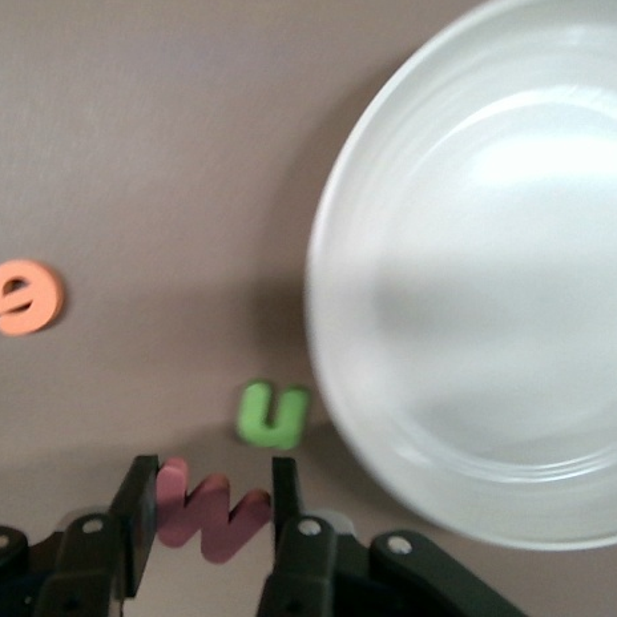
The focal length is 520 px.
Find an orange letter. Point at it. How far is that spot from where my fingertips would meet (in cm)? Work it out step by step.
Where the fingertips would meet: at (216, 487), depth ≈ 16.4 cm
Orange letter: at (24, 294), depth ≈ 18.2 cm
Ahead = object depth - fingertip depth = 18.2 - 16.4 = 1.8 cm
Right of the fingertips ≈ -6.9 cm
Down from the fingertips ≈ -6.2 cm
Total distance = √(ahead² + right² + down²) = √(1.8² + (-6.9)² + (-6.2)²) = 9.4 cm
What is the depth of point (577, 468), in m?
0.205
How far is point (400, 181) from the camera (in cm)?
18.5
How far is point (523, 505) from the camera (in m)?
0.199
